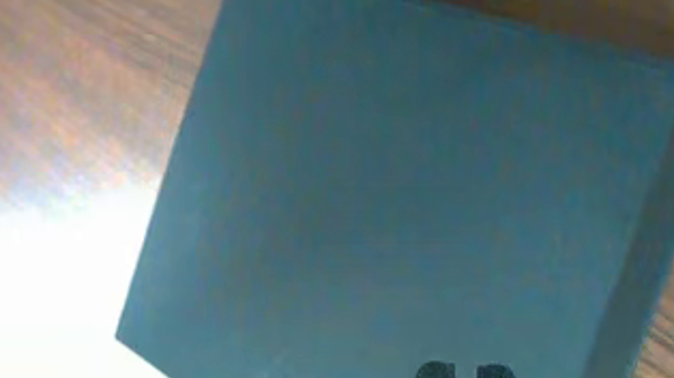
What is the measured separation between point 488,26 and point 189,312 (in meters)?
0.172

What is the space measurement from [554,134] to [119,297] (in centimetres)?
33.7

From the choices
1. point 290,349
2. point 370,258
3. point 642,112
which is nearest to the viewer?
point 642,112

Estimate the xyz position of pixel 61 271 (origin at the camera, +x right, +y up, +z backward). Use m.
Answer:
(-0.180, -0.054, -0.509)

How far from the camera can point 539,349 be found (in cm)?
21.5

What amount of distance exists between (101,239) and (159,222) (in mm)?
178

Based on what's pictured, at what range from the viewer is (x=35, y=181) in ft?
1.760

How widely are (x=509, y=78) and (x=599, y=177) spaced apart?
45mm

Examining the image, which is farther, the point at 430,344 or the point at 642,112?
the point at 430,344

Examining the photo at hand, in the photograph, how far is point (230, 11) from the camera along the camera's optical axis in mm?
308

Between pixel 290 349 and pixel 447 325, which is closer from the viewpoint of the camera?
pixel 447 325

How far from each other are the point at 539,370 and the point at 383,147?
3.73 inches

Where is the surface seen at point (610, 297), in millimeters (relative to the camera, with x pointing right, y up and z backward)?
(83, -33, -203)

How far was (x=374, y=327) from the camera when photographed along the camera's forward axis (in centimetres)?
25.2

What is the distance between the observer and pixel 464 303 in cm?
23.1

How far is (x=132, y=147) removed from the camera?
1.560ft

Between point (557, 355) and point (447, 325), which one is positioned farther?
point (447, 325)

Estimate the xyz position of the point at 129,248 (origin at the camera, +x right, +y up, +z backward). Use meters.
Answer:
(-0.126, -0.036, -0.469)

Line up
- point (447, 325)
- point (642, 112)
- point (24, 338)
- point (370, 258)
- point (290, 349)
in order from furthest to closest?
1. point (24, 338)
2. point (290, 349)
3. point (370, 258)
4. point (447, 325)
5. point (642, 112)

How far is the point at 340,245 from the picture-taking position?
0.863 ft

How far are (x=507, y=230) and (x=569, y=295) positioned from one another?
1.13 inches

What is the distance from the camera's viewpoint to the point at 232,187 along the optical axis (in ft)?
0.978

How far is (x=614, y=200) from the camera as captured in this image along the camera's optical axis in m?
0.204
